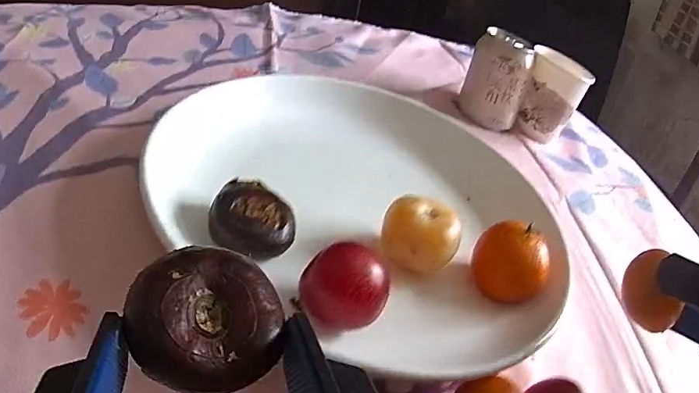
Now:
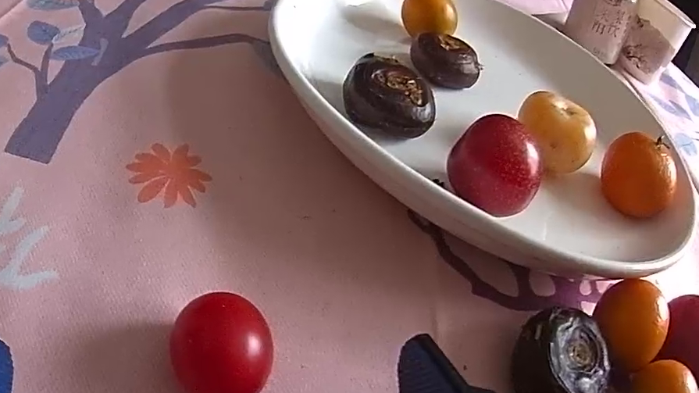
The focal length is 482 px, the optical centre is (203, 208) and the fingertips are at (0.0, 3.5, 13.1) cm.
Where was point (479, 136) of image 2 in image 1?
[325, 264]
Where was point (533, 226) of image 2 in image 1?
[383, 338]
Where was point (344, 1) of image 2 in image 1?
[219, 119]
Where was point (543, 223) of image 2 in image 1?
[397, 330]
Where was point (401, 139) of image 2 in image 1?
[262, 260]
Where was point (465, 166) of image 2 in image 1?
[312, 291]
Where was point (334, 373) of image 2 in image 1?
out of view
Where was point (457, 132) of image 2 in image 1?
[314, 250]
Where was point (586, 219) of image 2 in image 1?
[449, 314]
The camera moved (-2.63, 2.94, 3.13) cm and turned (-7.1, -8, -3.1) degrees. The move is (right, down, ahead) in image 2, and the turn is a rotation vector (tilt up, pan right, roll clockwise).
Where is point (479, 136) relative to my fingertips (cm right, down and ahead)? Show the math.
Same point in image 1: (325, 264)
Lens distortion: too large to triangulate
Estimated depth: about 15.6 cm
Right of the camera: about 10.2 cm
Down from the camera: about -2.7 cm
Offset = (right, down, depth) - fingertips = (10.2, -2.7, 15.6) - (0.0, 3.5, 13.1) = (10.2, -6.2, 2.5) cm
Between the fingers? no
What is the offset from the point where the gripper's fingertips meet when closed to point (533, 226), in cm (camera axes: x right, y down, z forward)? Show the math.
Same point in image 1: (383, 338)
Lens distortion: too large to triangulate
Estimated depth: about 16.8 cm
Right of the camera: about 13.8 cm
Down from the camera: about 0.8 cm
Offset = (right, down, depth) - fingertips = (13.8, 0.8, 16.8) - (0.0, 3.5, 13.1) = (13.8, -2.7, 3.7) cm
Between the fingers? no
